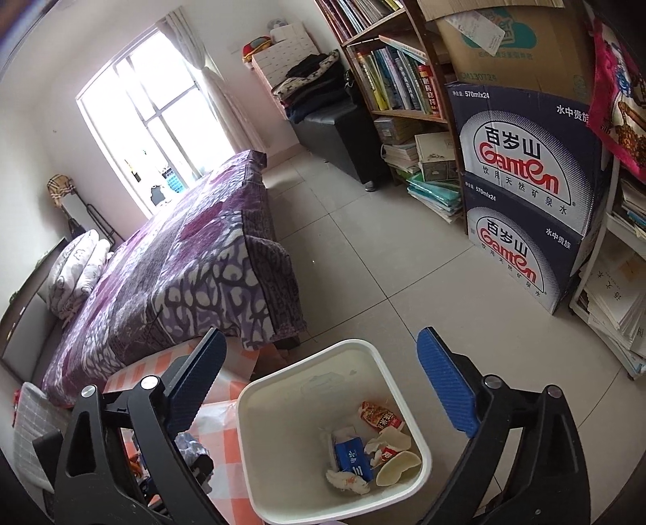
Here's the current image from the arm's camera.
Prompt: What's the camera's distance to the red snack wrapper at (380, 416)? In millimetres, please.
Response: 407

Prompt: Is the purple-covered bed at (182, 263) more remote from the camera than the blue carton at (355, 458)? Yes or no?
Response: yes

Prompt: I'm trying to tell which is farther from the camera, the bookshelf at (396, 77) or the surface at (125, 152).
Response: surface at (125, 152)

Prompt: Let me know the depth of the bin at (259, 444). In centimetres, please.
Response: 28.2

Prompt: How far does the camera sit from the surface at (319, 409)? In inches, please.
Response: 15.8

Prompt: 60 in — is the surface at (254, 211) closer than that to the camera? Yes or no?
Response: yes

